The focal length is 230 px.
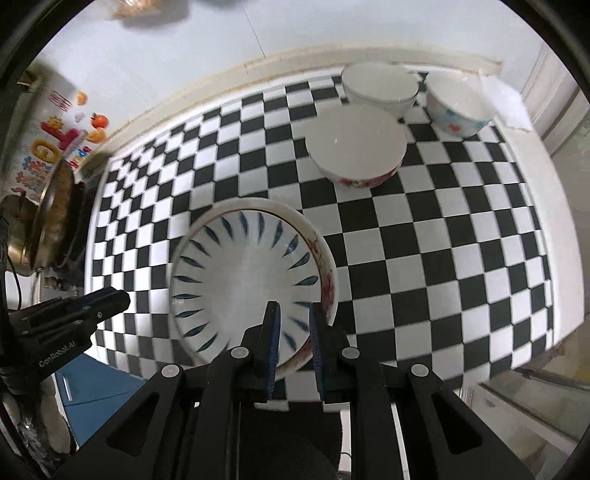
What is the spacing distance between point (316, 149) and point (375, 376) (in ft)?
0.717

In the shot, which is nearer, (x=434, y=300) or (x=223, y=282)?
(x=434, y=300)

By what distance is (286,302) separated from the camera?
0.228m

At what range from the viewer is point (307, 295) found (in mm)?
217

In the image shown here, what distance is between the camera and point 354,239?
0.248m

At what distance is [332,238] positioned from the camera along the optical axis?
0.835 ft

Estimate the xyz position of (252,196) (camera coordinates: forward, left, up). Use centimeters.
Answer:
(29.2, 5.5, 7.2)

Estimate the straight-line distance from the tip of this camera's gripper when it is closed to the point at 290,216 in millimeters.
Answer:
122

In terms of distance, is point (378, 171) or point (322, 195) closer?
point (378, 171)

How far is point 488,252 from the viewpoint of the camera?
202 mm

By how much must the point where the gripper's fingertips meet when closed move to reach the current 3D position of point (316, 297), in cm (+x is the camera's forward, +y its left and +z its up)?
(7.6, -2.1, -0.7)

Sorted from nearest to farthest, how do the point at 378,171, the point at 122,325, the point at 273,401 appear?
the point at 378,171 < the point at 273,401 < the point at 122,325

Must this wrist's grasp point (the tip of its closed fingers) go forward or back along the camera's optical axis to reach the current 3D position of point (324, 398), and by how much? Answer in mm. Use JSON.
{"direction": "back", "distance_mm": 65}

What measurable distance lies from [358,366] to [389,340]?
0.177 meters

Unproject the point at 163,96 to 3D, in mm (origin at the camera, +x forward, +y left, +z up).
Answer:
(349, 282, 335)

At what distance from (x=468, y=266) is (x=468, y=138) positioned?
0.200 m

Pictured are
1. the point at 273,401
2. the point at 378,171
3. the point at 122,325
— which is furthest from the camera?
the point at 122,325

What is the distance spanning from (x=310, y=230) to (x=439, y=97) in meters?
0.244

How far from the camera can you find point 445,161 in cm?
23.9

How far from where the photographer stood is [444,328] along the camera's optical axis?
20.0cm

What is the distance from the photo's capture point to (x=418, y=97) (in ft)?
0.878

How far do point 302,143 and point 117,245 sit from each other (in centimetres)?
39.3

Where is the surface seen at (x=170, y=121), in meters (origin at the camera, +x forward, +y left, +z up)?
(0.393, 0.275, 0.289)

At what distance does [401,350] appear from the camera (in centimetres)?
20.8

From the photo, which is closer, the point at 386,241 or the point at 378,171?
the point at 378,171

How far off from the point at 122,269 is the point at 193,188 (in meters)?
0.208

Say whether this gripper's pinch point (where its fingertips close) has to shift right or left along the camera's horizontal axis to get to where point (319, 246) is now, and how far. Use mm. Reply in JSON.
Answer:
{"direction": "right", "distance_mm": 24}
